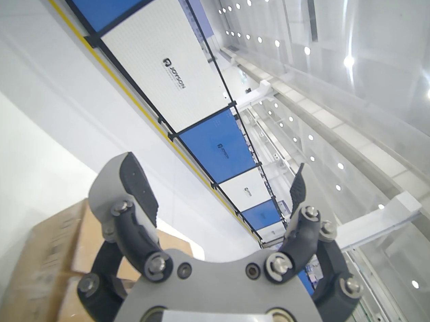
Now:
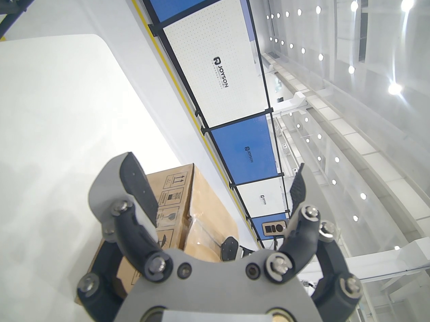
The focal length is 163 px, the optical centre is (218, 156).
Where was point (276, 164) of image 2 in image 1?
[252, 155]
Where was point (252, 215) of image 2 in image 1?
[241, 210]
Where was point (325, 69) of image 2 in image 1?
[283, 54]
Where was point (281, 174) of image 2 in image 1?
[259, 163]
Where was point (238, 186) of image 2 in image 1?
[220, 184]
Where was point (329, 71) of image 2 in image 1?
[286, 55]
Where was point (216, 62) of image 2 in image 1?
[167, 64]
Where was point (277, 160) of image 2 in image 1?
[252, 150]
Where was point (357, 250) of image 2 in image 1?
[345, 217]
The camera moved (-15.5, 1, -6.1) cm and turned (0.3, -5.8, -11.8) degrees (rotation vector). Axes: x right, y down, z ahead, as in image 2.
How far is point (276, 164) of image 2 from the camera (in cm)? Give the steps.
Same point in image 1: (252, 155)
Lens distortion: small
Without the rotation = (252, 155) rotated by (-0.3, 5.8, 11.8) degrees = (269, 165)
Shift in x = 269 − 276 = -7 px, too small to triangulate
Depth by eye ≈ 305.8 cm
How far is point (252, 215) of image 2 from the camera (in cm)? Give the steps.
Same point in image 1: (241, 210)
Lens distortion: small
Without the rotation = (241, 210) rotated by (-0.3, 5.8, 11.8) degrees = (246, 217)
Shift in x = 246 − 252 = -6 px, too small to triangulate
Depth by eye ≈ 409.2 cm
